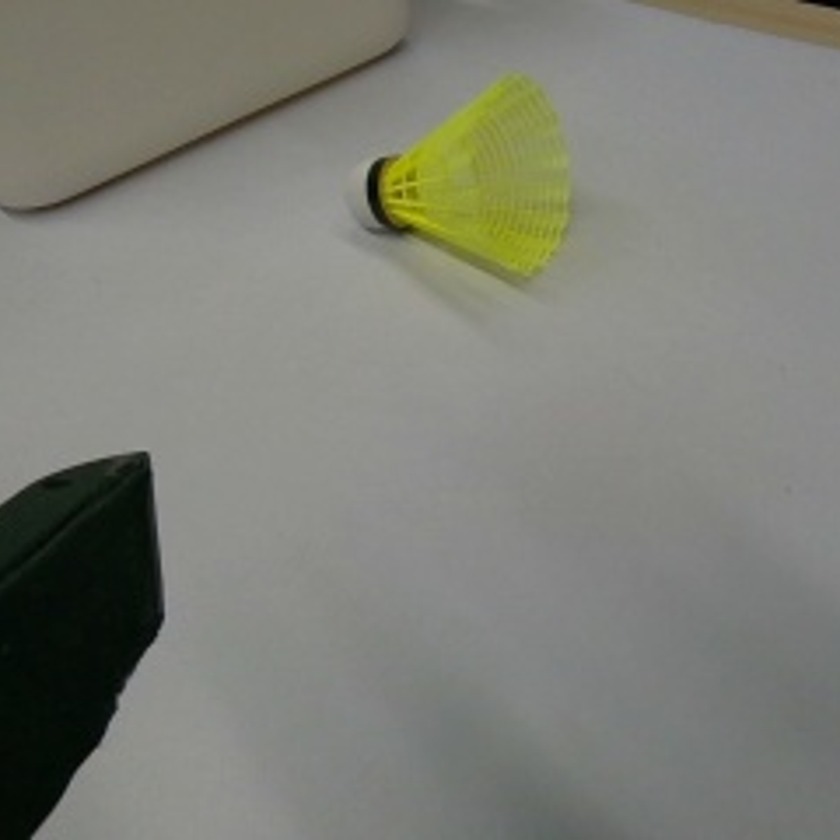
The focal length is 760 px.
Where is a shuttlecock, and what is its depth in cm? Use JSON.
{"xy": [477, 180], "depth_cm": 26.1}
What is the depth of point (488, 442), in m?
0.217
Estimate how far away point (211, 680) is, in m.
0.179
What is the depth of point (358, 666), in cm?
17.6
